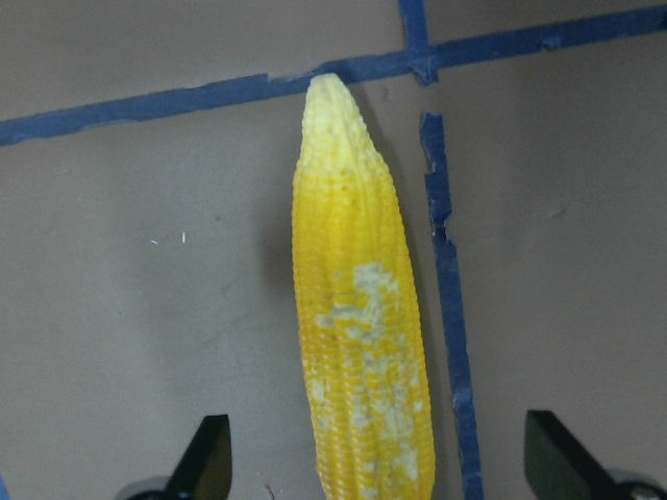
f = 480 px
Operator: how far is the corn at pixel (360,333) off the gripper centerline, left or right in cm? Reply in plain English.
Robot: Compared with the fingertips, the corn sits off to the side by 0.4 cm to the left.
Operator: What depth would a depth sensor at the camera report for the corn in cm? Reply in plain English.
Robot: From where the picture was taken, the corn is about 16.9 cm away.
